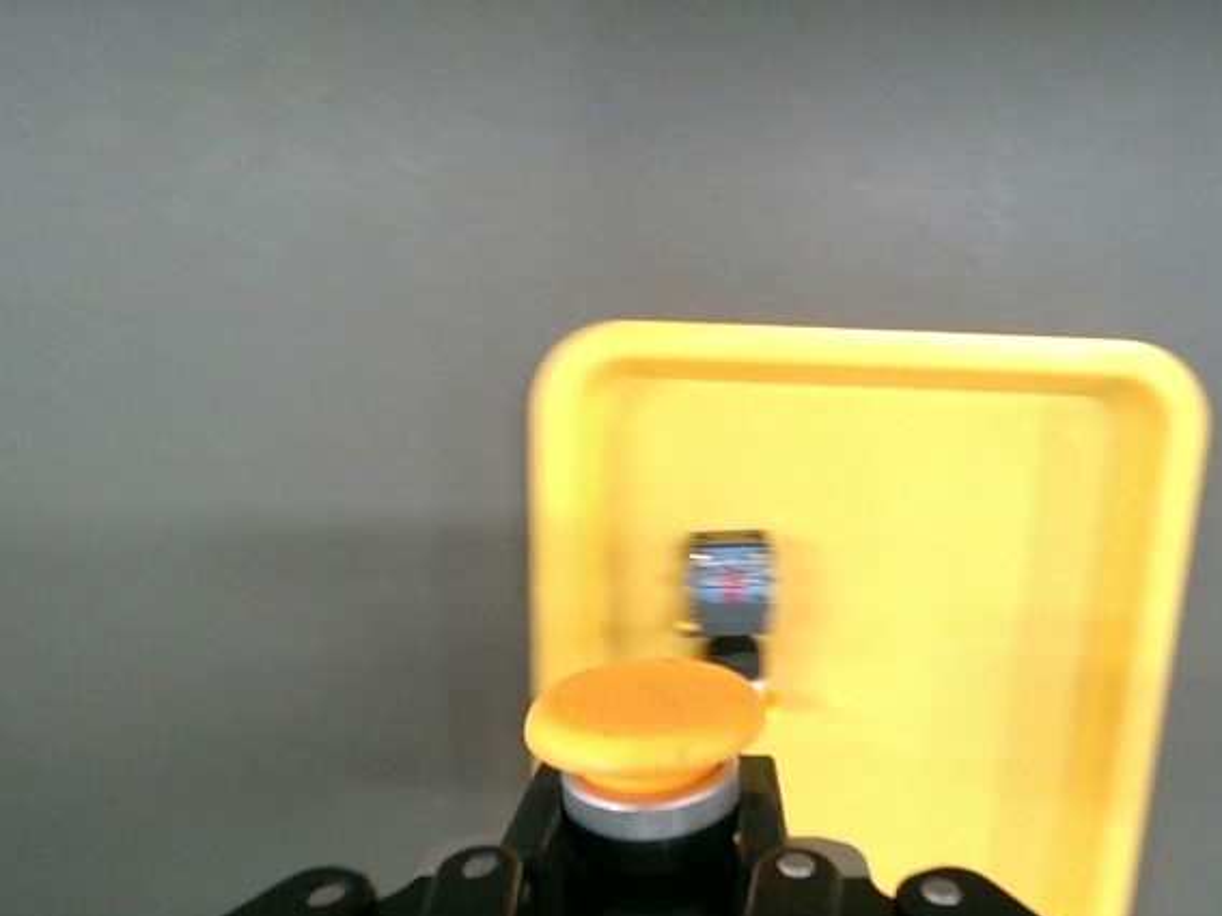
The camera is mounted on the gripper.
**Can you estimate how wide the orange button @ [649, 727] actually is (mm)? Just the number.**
38

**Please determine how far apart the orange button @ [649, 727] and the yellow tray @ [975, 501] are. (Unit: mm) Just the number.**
266

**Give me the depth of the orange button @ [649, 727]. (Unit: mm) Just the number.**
132

